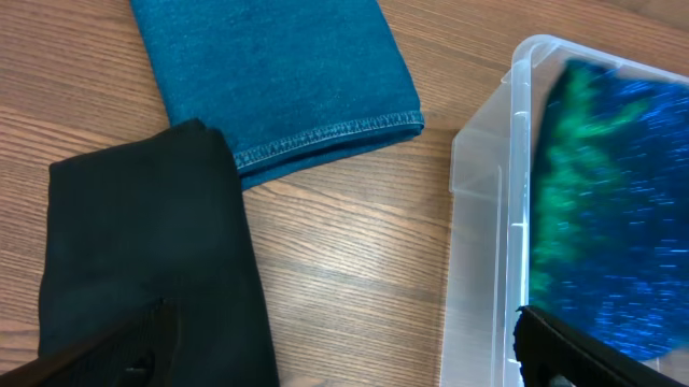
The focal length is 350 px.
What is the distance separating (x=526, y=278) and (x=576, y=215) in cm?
13.8

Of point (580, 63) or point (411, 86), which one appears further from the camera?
point (411, 86)

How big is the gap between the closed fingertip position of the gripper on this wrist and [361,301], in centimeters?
23.2

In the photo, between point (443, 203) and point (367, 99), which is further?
point (443, 203)

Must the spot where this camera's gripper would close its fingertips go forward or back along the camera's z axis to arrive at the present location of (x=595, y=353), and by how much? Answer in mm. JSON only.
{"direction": "back", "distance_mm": 28}

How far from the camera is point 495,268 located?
9.74 inches

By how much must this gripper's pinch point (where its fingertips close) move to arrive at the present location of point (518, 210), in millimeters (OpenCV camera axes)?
(111, -24, 126)

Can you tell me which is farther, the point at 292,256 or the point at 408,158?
the point at 408,158

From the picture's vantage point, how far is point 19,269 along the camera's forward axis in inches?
10.73

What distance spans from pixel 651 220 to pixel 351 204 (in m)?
0.266

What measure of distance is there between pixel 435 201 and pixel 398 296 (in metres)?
0.103

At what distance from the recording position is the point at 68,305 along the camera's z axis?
9.15 inches

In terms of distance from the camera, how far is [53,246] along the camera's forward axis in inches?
9.78

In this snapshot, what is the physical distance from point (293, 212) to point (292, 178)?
0.033m

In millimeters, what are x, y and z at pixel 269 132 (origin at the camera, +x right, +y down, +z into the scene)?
(-64, -52, 293)

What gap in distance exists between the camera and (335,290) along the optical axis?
0.315 metres

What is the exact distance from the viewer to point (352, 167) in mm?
350

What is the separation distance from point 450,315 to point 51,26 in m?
0.463

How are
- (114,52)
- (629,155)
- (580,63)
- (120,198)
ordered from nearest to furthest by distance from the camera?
(120,198)
(580,63)
(629,155)
(114,52)

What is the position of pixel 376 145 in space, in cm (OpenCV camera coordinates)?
(3.1, -5.0, 35.4)

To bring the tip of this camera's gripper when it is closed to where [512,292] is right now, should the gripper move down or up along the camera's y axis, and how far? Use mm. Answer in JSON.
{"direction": "down", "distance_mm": 25}

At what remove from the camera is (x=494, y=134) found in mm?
285

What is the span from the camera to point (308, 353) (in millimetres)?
298

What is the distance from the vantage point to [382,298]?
322 mm

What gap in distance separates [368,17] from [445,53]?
0.402 ft

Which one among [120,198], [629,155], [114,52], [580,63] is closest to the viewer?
[120,198]

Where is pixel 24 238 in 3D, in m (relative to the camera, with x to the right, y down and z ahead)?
(-0.259, 0.035, 0.279)
